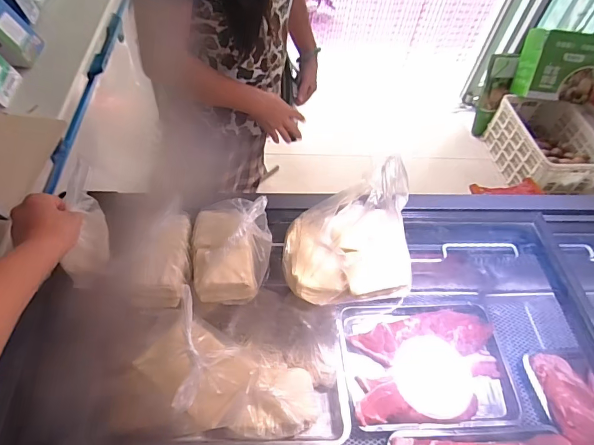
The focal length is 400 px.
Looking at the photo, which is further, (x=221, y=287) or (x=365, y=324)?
(x=365, y=324)

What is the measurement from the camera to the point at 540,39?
7.082 feet

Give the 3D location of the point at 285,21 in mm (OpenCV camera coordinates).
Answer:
(-28, -442, 878)

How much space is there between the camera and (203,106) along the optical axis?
912 millimetres

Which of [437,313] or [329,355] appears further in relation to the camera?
[437,313]

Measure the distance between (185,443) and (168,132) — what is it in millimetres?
707

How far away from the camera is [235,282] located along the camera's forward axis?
0.674 metres

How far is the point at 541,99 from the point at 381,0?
104.3 centimetres

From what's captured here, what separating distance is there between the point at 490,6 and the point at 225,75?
6.774 ft

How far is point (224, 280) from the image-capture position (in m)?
0.669

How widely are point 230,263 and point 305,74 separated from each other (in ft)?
2.174

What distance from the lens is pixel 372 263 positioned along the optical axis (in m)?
0.724

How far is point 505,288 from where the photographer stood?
3.659ft

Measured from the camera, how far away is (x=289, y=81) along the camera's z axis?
104.4cm

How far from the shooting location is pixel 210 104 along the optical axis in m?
0.906

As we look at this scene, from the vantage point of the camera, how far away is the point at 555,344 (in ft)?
3.440

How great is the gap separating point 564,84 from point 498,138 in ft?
1.361

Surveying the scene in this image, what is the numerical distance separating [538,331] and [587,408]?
190 mm

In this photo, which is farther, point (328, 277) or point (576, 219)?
point (576, 219)

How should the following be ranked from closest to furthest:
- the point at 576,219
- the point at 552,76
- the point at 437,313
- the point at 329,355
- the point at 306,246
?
1. the point at 306,246
2. the point at 329,355
3. the point at 576,219
4. the point at 437,313
5. the point at 552,76

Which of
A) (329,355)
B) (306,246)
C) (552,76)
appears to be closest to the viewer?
(306,246)

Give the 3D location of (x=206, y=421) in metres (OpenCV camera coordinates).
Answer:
(-0.129, 0.281, 0.568)

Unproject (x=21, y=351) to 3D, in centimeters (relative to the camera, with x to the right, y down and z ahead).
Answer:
(-41.4, 19.3, 58.4)
